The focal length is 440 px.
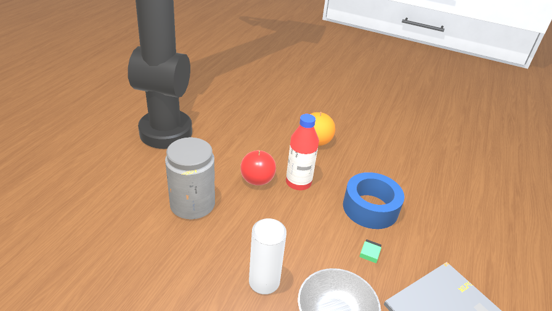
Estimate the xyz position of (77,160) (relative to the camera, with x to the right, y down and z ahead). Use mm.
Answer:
(-432, 10, 965)

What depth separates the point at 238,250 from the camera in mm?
806

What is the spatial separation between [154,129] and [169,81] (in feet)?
0.492

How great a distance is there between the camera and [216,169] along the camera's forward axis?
976 mm

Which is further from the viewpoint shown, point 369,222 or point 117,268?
point 369,222

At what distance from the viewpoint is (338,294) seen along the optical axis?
0.745 metres

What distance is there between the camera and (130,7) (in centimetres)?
164.5

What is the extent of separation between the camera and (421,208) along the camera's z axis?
927 millimetres

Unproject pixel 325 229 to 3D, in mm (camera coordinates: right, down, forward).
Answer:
(97, 143, 863)

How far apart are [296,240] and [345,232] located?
0.100m

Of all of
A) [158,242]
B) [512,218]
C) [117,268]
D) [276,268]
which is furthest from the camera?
[512,218]

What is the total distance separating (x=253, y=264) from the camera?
701mm

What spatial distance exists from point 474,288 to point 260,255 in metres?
0.387

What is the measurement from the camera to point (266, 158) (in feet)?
2.991

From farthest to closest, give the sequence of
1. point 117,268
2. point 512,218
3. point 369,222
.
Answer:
point 512,218, point 369,222, point 117,268

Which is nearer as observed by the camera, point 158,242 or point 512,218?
point 158,242

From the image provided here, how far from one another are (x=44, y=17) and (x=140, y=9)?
0.882m

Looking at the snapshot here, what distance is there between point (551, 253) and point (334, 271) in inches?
17.68

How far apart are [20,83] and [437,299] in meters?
1.139

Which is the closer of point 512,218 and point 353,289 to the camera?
point 353,289

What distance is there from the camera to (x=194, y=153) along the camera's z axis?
2.599 feet

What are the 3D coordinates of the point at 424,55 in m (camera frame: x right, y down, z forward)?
(0.507, -0.343, 1.516)

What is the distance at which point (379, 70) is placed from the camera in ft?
4.599
